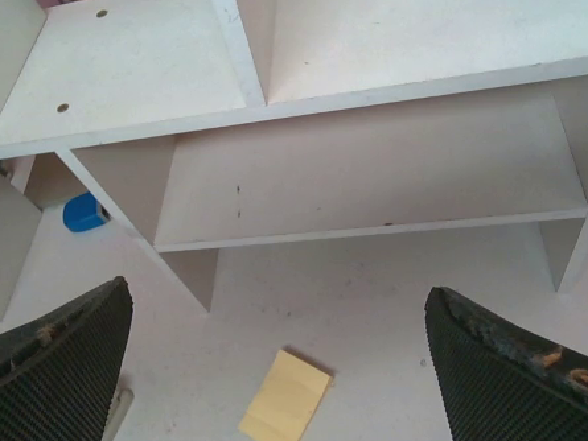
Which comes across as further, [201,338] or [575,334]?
[201,338]

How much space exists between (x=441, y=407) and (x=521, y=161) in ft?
0.643

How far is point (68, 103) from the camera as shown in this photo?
0.324m

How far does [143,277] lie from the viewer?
21.53 inches

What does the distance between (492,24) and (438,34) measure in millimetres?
27

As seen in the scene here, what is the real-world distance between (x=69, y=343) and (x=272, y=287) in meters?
0.402

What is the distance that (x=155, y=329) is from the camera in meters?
0.508

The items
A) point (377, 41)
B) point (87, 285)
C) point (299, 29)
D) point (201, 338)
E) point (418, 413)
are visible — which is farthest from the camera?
point (87, 285)

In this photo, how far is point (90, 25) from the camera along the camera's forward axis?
370mm

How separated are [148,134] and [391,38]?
0.146m

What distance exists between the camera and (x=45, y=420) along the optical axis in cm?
9.4

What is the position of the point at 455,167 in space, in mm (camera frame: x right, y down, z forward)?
(117, -39, 382)

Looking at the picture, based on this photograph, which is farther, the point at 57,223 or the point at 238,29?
the point at 57,223

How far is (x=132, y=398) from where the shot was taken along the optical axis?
1.544 feet

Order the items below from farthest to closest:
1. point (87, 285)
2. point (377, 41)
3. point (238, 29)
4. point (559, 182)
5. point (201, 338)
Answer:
point (87, 285)
point (201, 338)
point (559, 182)
point (377, 41)
point (238, 29)

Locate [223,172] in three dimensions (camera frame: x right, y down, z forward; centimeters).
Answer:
(-5.8, -4.0, 43.4)

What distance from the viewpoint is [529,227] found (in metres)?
0.476

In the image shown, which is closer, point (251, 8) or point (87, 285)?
point (251, 8)

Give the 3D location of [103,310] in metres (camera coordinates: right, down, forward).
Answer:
(-0.046, 0.022, 0.125)

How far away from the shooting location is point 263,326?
482mm

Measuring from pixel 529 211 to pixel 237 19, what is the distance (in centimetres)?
22.9

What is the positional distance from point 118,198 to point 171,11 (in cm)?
13.3

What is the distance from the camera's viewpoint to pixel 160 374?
0.479 meters
